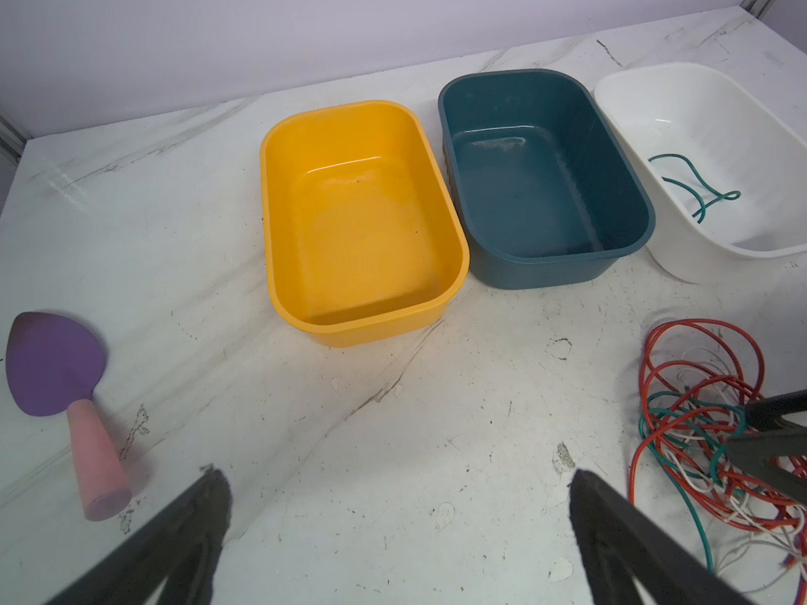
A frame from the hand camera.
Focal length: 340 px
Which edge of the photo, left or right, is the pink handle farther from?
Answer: right
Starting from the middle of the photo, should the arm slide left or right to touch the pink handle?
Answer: left
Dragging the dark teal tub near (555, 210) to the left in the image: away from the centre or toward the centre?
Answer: toward the centre
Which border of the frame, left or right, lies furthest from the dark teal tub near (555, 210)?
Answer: left
